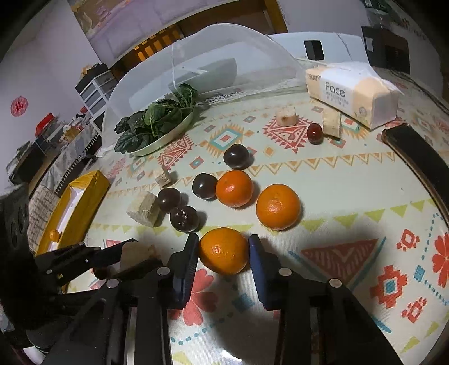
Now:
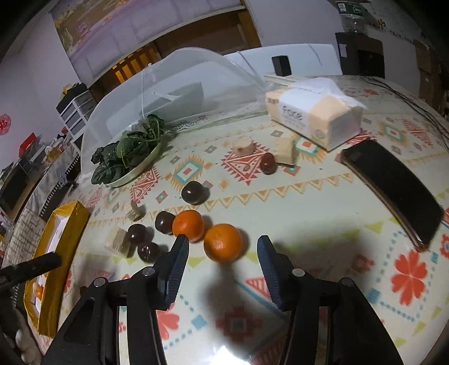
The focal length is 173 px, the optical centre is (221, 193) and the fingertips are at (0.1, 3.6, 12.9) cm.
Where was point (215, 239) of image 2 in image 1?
[273, 200]
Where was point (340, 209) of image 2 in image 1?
[387, 184]
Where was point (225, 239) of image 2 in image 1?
[284, 200]
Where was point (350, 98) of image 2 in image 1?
[388, 82]
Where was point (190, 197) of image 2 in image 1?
[234, 160]
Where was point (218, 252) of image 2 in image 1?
[275, 215]
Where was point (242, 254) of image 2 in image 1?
[298, 221]
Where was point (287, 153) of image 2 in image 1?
[336, 124]
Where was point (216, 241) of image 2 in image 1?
[273, 202]
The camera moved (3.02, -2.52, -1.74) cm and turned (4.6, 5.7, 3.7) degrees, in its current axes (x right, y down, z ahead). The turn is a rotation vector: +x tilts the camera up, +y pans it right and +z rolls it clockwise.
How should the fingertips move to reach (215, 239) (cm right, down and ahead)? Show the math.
In image 1: (273, 200)
Lens distortion: small
Without the rotation = (273, 200) rotated by (-4.6, -5.7, -3.7) degrees = (256, 211)
Parallax in x = 256 − 215 = 41 px
Pixels from centre = 256 − 221 = 35 px
Depth = (focal length × move right − pixels from centre × move ahead) ÷ parallax = (173 × 3.02 − 35 × (-1.74)) ÷ 41 = (522.46 − (-60.9)) ÷ 41 = 583.36 ÷ 41 = 14.2 cm
Right of the camera = (x − centre x) × depth ÷ focal length = (215 − 221) × 14.2 ÷ 173 = -0.5 cm
Down from the camera = (y − centre y) × depth ÷ focal length = (239 − 193) × 14.2 ÷ 173 = 3.8 cm
From the fingertips = (right, down, depth) − fingertips = (-0.5, 3.8, 14.2) − (0.1, 3.6, 12.9) = (-0.6, 0.2, 1.3) cm
Is that point where the fingertips would close? maybe
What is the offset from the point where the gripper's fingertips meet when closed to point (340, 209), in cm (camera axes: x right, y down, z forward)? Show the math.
In image 1: (387, 184)
Lens distortion: too large to triangulate
Depth ≈ 14.2 cm
Right of the camera ≈ 11.8 cm
Down from the camera ≈ 1.5 cm
From the fingertips = (right, down, depth) − fingertips = (11.8, 1.5, 14.2) − (0.1, 3.6, 12.9) = (11.7, -2.1, 1.3) cm
Is that point where the fingertips would close? no
